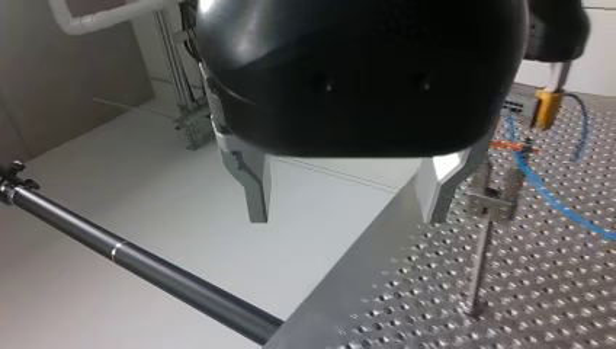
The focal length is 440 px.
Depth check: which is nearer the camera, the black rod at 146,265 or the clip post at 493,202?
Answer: I'd say the clip post.
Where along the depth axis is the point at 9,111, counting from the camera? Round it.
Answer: Maybe 216 centimetres.
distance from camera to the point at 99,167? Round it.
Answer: That's 214 centimetres.
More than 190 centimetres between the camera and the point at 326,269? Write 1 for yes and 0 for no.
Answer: 0
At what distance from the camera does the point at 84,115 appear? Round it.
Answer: It's about 248 centimetres away.
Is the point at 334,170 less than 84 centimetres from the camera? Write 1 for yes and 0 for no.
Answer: 0
